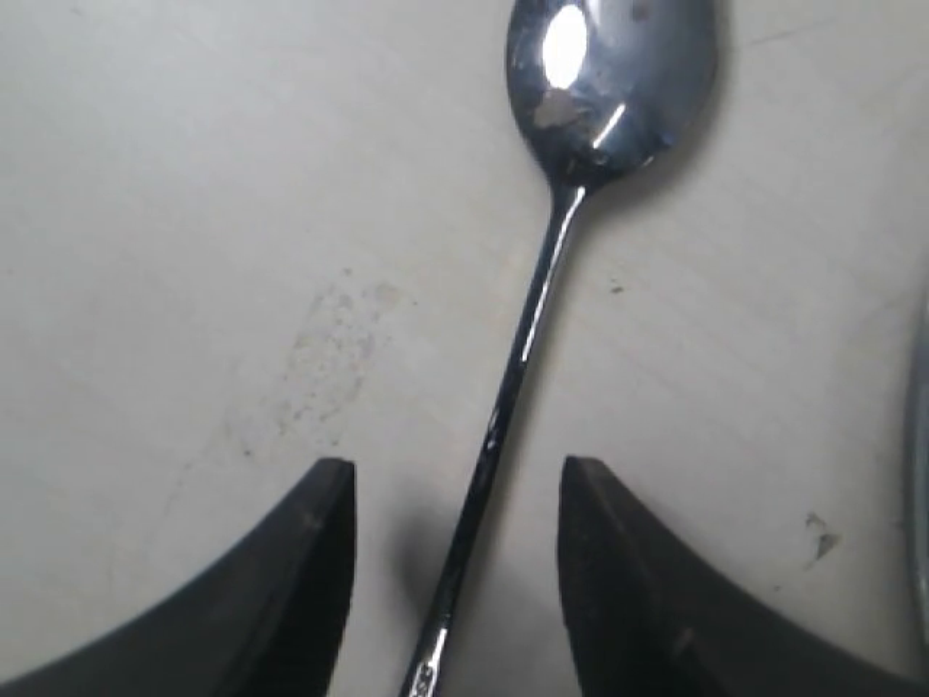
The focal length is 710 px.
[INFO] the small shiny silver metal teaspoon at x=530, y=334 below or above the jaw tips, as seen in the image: above
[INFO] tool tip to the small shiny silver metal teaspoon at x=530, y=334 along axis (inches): 1
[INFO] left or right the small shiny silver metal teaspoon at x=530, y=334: right
